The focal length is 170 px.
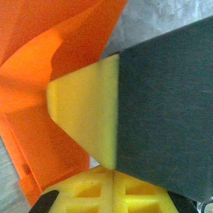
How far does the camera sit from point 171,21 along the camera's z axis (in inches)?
5.99

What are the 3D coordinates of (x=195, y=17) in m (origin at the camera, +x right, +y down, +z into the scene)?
(0.098, -0.099, 0.190)

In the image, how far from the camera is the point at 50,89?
0.234 ft

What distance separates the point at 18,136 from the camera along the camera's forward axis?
0.073 m

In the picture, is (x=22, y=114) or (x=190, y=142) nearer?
(x=190, y=142)

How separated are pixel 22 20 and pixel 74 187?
67 mm

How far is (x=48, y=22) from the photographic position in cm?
7.3

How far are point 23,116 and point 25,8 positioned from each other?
0.139ft

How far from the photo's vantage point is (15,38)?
0.216 feet

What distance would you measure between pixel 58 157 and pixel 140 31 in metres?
0.098

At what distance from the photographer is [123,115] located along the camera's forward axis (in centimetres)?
5.1

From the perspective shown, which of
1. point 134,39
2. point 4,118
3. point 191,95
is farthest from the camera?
point 134,39

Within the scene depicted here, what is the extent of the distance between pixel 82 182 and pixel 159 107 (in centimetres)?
4.4

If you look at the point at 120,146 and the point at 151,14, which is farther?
the point at 151,14

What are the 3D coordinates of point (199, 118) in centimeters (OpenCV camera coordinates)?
(2.6, 0.3, 4.8)

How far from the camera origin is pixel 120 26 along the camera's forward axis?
106mm

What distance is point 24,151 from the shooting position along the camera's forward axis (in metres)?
0.075
